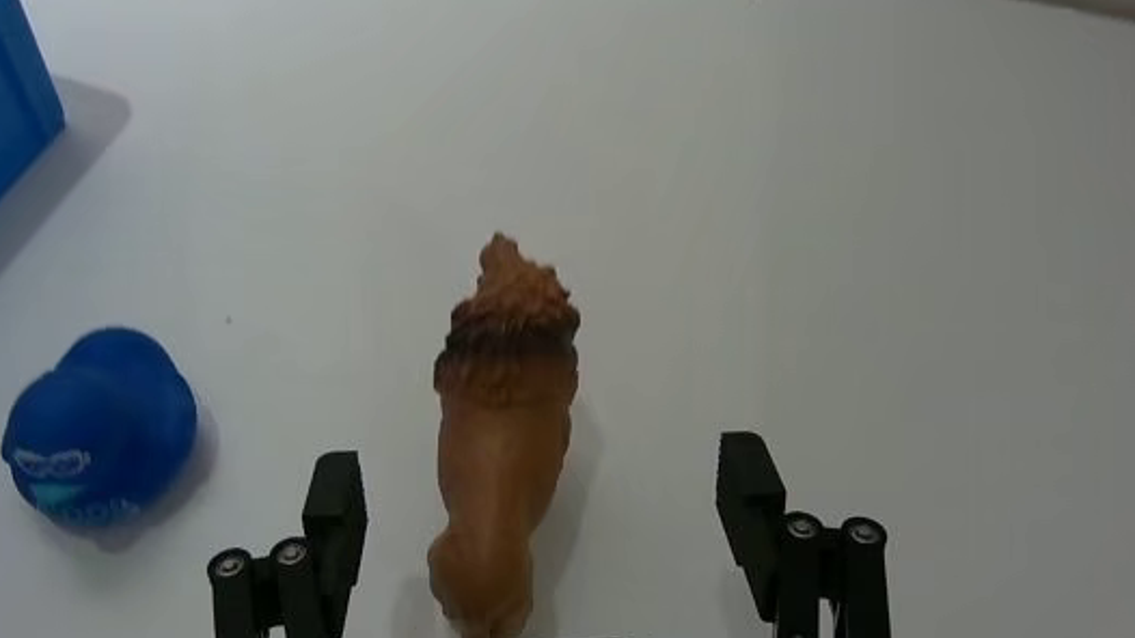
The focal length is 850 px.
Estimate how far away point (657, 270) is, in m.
0.288
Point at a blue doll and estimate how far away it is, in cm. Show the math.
Pixel: (100, 427)
Endpoints: (29, 500), (175, 366)
Size in pixels = √((175 - 29)² + (500 - 366)²) = 198 px
True size ≈ 4.6 cm
Depth = focal length · true size / size in pixels = 850 · 4.6 / 198 = 19.7 cm
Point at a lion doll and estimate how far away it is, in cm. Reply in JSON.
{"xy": [503, 432], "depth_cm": 18.2}
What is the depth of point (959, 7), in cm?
39.3
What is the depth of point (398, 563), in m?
0.216
